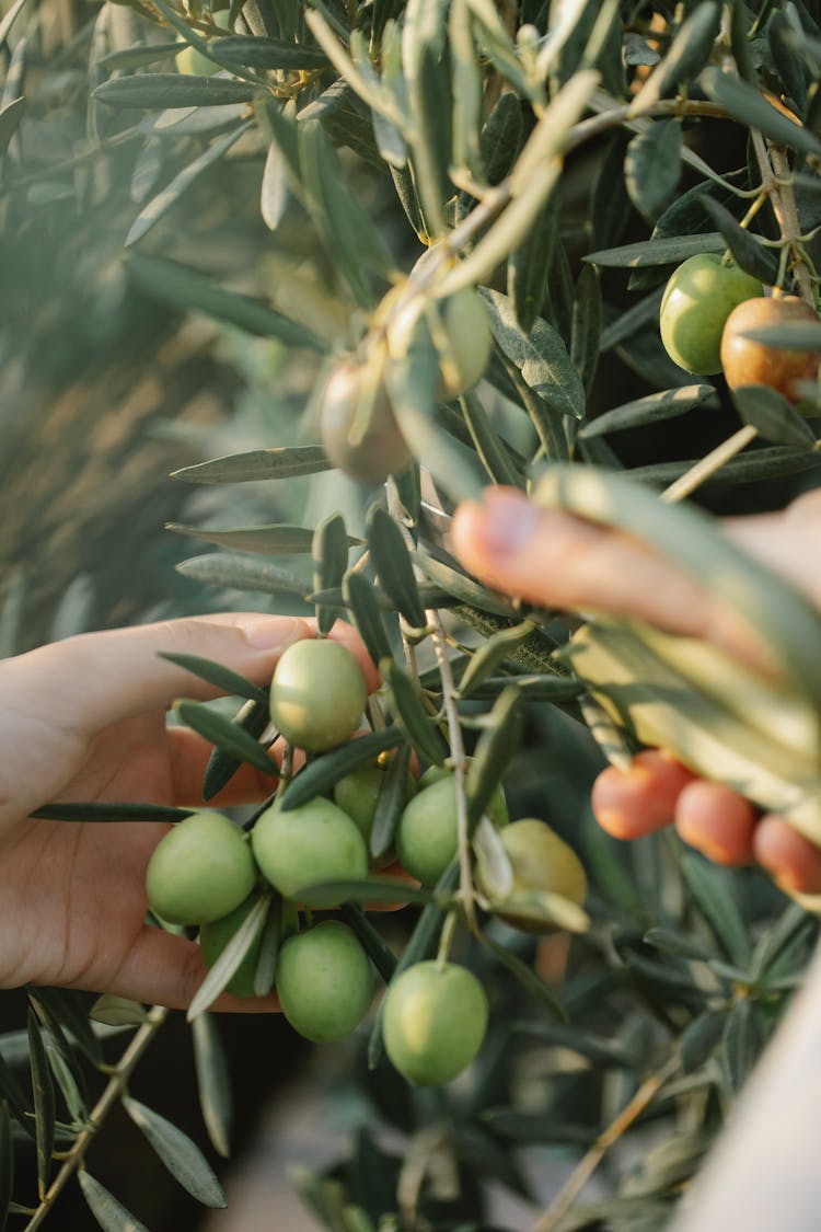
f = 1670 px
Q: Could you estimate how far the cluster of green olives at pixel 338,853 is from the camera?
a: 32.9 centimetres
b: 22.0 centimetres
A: a
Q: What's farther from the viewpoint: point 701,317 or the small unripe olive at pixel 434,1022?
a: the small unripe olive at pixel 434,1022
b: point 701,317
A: b
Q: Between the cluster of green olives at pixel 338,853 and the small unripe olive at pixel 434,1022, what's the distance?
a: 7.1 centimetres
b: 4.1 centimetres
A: b
